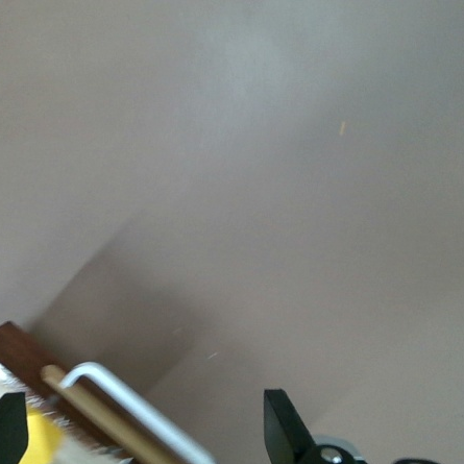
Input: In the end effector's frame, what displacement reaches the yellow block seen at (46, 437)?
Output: left by 9.7 cm, then down by 12.1 cm, then forward by 17.1 cm
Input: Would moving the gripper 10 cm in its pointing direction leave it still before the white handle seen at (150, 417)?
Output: yes
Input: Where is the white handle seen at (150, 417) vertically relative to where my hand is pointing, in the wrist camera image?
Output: down by 10.8 cm
